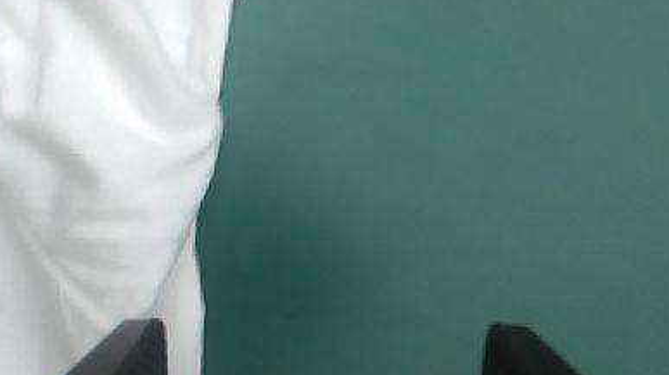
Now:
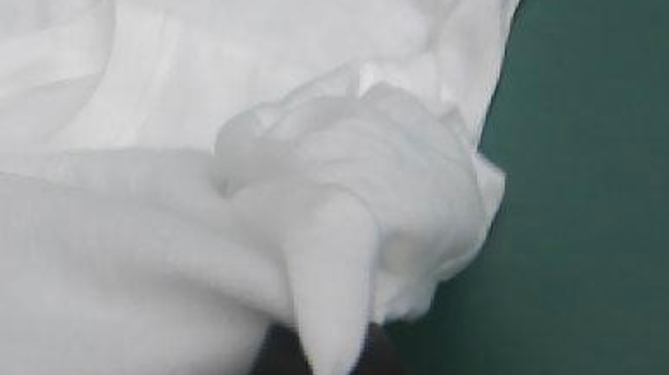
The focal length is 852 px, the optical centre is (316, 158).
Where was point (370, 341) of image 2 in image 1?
on the gripper
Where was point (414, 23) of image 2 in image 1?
out of view
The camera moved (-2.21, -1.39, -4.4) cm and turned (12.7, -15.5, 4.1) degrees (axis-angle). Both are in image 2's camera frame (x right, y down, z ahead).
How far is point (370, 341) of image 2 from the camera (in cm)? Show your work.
Match in image 1: it moves with the camera, so can't triangulate
Depth by eye ≈ 11.0 cm
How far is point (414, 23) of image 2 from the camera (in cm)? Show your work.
Match in image 1: out of view, so can't triangulate
Depth by eye ≈ 31.3 cm
